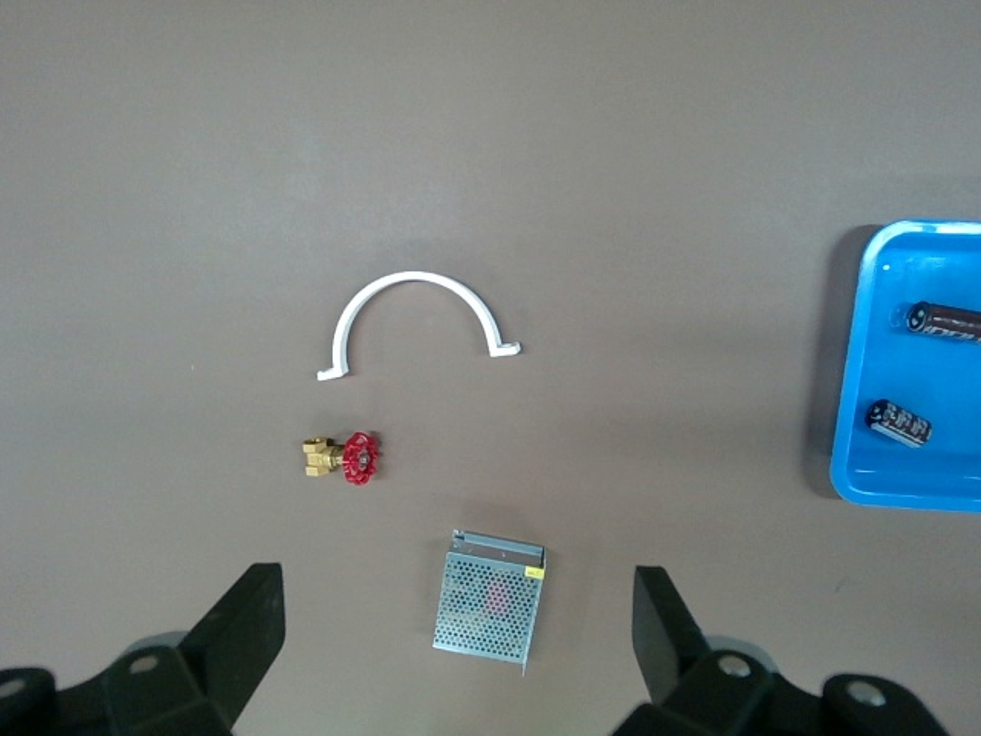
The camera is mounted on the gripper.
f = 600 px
the white curved clip offset from the fingertips along pointing direction ... 41 cm
offset from gripper axis to the white curved clip ... Right 1 cm, up 5 cm
left/right shift for the red-handled brass valve ... Left 13 cm
range to the red-handled brass valve ... 58 cm
